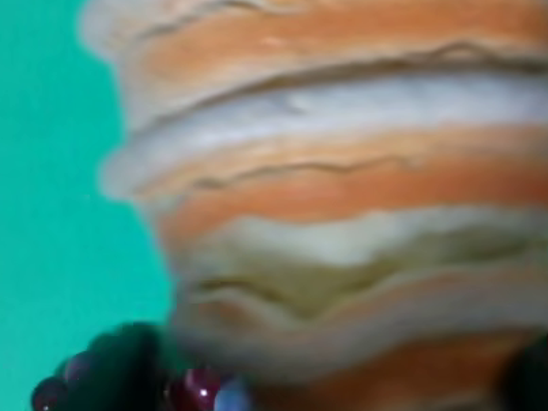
**What is the depth value of the spot at (63, 4) (millimeters)? A rough figure will do. Leave out the unit.**
347

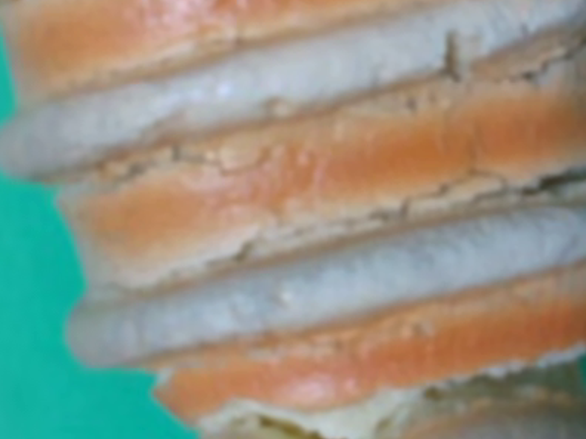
**What is the depth value of the spot at (369, 49) (millimeters)? A rough figure will do. Leave out the unit.**
75

